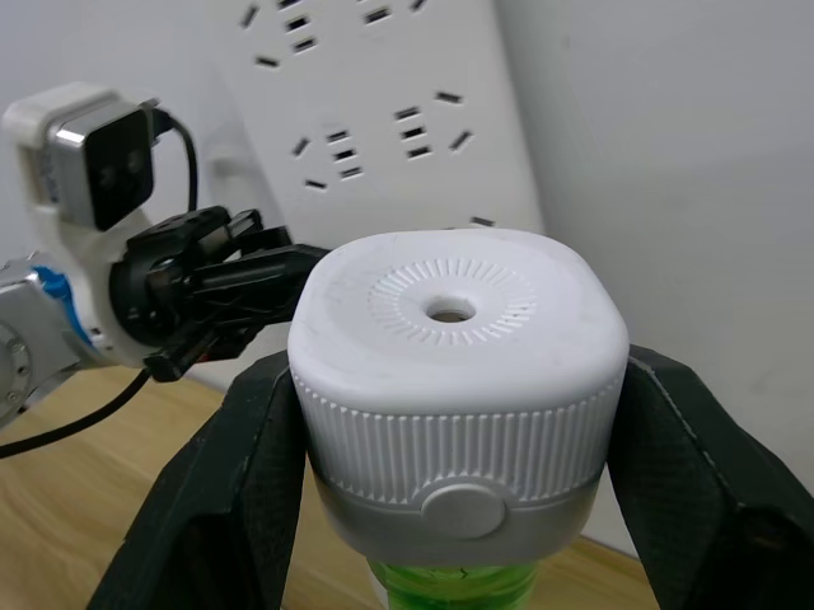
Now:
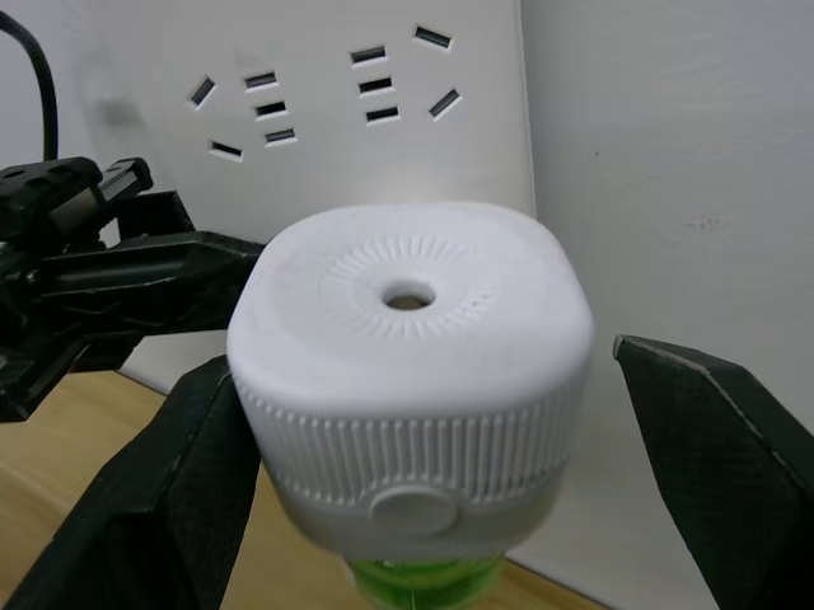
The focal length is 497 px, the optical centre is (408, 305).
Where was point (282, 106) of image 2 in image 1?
[352, 152]
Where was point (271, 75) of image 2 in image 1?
[344, 132]
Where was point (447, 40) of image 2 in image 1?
[458, 98]
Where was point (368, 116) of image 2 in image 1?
[410, 153]
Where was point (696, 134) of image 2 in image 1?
[647, 141]
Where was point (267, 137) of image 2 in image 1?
[343, 174]
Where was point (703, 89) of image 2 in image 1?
[646, 110]
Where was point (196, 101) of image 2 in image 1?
[296, 153]
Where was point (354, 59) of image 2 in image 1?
[397, 117]
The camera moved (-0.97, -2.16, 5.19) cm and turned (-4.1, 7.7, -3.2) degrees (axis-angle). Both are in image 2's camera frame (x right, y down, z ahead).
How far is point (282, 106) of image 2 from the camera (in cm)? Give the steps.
In image 1: (352, 152)
Lens distortion: small
With the camera's turn undone = (352, 152) rotated by (4.1, -7.7, 3.2) degrees = (291, 103)
Shift in x = 291 − 282 = 9 px, too small to triangulate
Estimated depth ≈ 11.7 cm
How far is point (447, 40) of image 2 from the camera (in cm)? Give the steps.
In image 1: (458, 98)
Lens distortion: small
With the camera's turn undone = (458, 98) rotated by (4.1, -7.7, 3.2) degrees = (404, 58)
Shift in x = 404 − 447 = -43 px
Pixels from centre = 404 − 408 = -4 px
Depth = (focal length × move right − pixels from centre × move ahead) ÷ shift = (497 × (-0.97) − (-4) × 5.19) ÷ (-43) = (-482.09 − (-20.76)) ÷ (-43) = -461.33 ÷ (-43) = 10.7 cm
